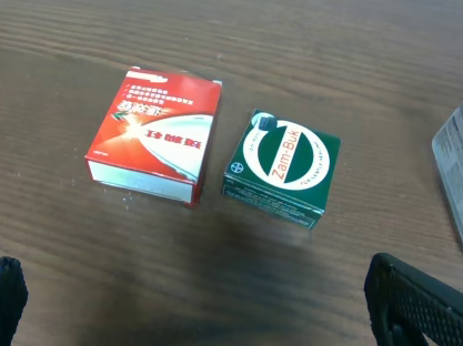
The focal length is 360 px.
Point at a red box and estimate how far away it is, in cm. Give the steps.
Pixel: (146, 155)
Edge pixels: (105, 119), (207, 143)
Apparent size = √((207 − 105)² + (143 − 119)²) = 105 px
True size ≈ 6.9 cm
Depth = focal length × true size ÷ apparent size = 360 × 6.9 ÷ 105 = 23.7 cm
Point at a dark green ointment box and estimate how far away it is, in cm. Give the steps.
Pixel: (281, 164)
Edge pixels: (236, 148), (330, 185)
Apparent size = √((330 − 236)² + (185 − 148)²) = 101 px
True size ≈ 6.1 cm
Depth = focal length × true size ÷ apparent size = 360 × 6.1 ÷ 101 = 21.7 cm
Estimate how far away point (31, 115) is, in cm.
27.7
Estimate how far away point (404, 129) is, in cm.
28.7
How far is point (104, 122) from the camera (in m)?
0.237
